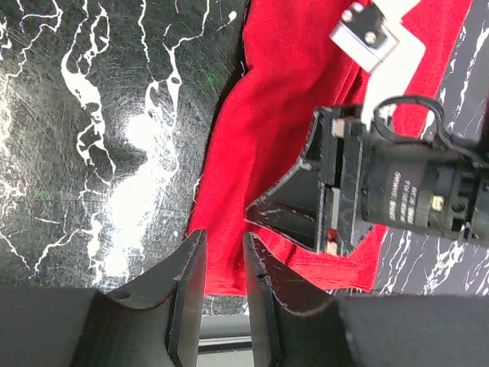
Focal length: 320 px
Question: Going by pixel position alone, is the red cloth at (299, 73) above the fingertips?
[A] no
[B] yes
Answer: B

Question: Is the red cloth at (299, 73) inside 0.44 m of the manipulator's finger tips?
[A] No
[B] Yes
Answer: B

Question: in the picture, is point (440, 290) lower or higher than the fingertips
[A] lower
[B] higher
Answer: A

